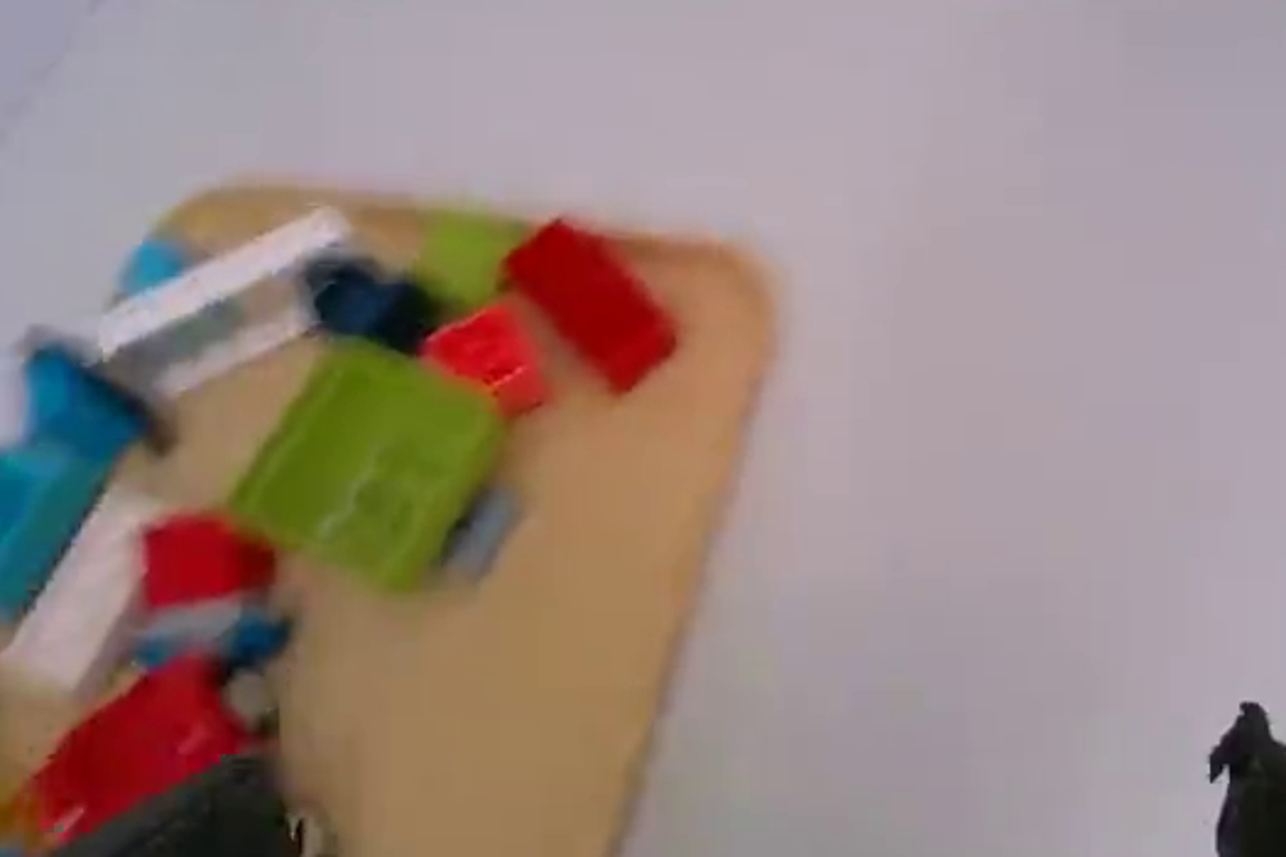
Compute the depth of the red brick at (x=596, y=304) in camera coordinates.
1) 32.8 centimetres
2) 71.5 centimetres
1) 32.8 centimetres
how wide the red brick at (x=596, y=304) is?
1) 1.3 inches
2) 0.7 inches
1) 1.3 inches
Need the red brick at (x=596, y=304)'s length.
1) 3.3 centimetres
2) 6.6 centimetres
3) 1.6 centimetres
2) 6.6 centimetres
